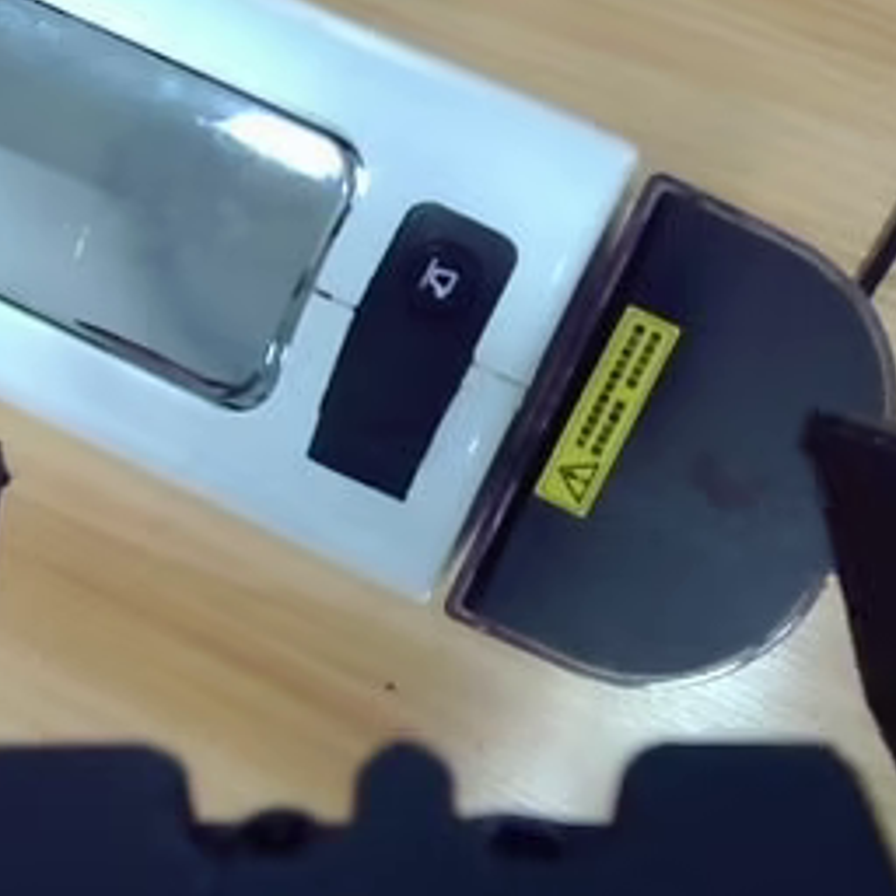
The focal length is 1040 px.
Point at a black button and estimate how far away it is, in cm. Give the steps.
Pixel: (407, 344)
Endpoints: (348, 477), (466, 220)
Span in the image = √((466 − 348)² + (477 − 220)²) = 283 px
Actual span ≈ 4.8 cm
Depth = focal length × actual span / span in the image = 1040 × 4.8 / 283 = 17.6 cm
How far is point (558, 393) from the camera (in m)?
0.225
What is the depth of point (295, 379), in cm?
17.8
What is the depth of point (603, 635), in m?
0.228
